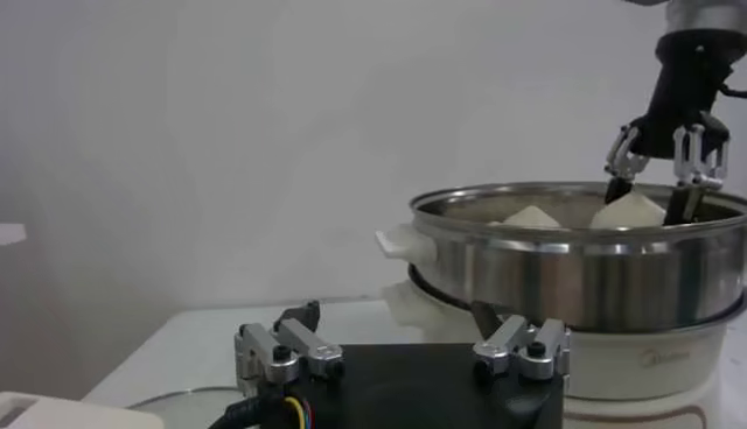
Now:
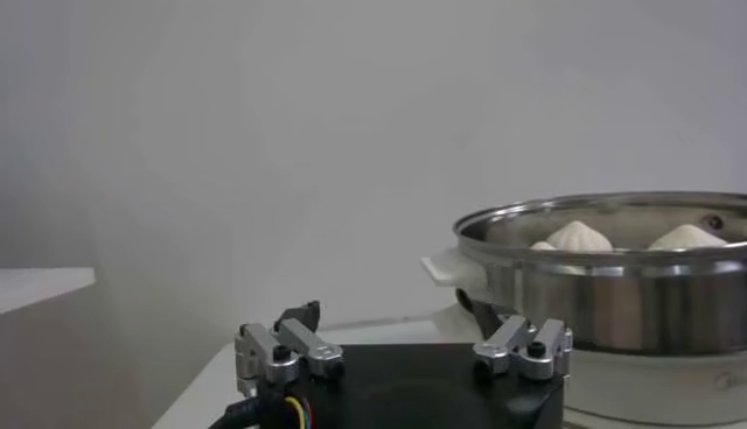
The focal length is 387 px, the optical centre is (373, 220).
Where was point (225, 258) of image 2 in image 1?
[177, 226]
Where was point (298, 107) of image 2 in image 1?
[262, 74]
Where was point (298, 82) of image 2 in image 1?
[264, 46]
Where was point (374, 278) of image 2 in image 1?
[331, 255]
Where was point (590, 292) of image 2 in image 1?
[536, 267]
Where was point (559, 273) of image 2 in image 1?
[509, 249]
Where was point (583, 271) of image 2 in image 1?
[531, 247]
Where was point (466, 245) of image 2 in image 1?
[421, 220]
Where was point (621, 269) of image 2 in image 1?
[566, 246]
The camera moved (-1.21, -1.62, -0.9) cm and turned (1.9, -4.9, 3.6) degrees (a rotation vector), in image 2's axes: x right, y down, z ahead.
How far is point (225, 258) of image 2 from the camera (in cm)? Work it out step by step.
In image 1: (177, 226)
Lens distortion: small
With the camera's turn undone = (177, 226) rotated by (-1.9, 4.9, -3.6) degrees = (218, 249)
Shift in y = 249 - 258 = -9 px, too small to triangulate
Estimated depth ~ 72.8 cm
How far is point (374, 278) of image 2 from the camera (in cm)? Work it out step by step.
In image 1: (331, 255)
Lens distortion: small
With the camera's turn undone = (331, 255) rotated by (-1.9, 4.9, -3.6) degrees = (367, 269)
Shift in y = 269 - 278 = -9 px, too small to triangulate
Estimated depth ~ 72.8 cm
